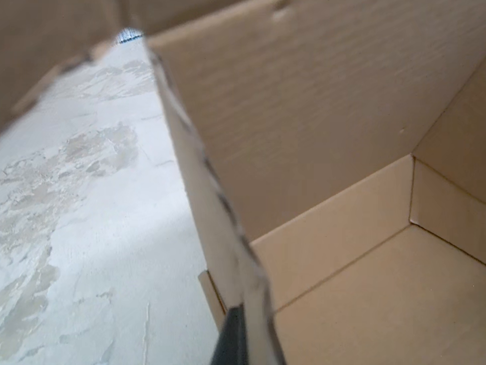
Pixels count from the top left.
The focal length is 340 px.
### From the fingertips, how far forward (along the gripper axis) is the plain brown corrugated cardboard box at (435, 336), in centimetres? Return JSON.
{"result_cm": 5.2}

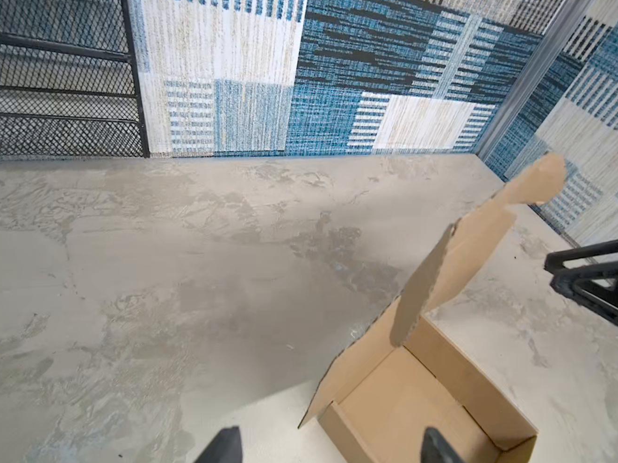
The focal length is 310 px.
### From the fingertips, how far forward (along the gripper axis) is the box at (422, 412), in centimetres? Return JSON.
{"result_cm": 17.5}

